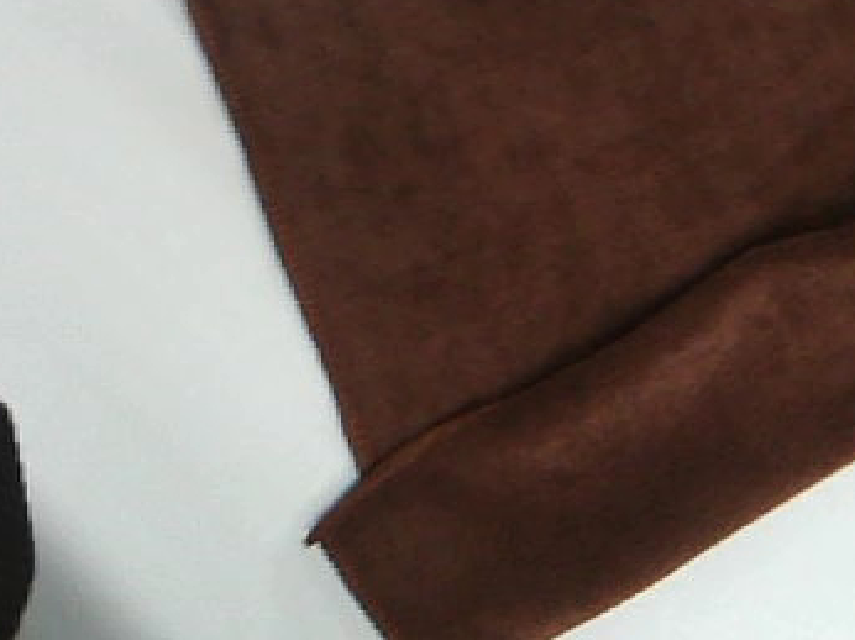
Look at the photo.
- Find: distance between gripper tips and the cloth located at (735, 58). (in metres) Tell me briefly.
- approx 0.270 m
